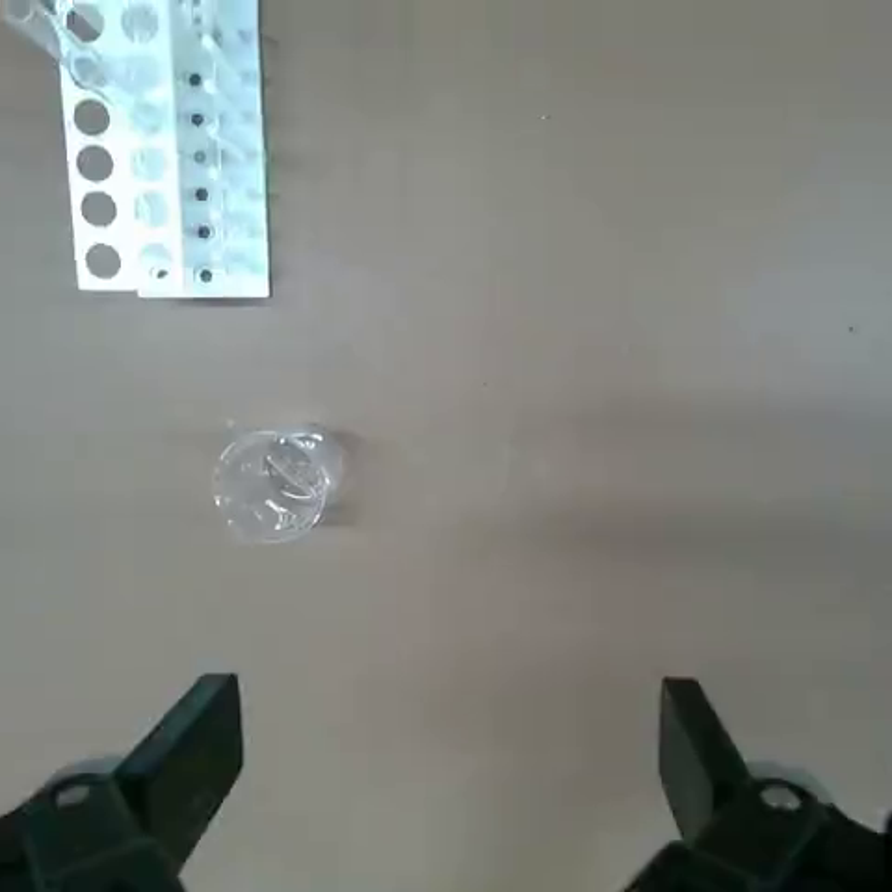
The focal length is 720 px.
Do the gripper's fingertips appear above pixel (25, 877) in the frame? Yes
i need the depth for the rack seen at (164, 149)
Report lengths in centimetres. Approximately 45.9 centimeters
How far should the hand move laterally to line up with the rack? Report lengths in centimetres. Left: 20.9 centimeters
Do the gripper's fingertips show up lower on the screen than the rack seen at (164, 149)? Yes
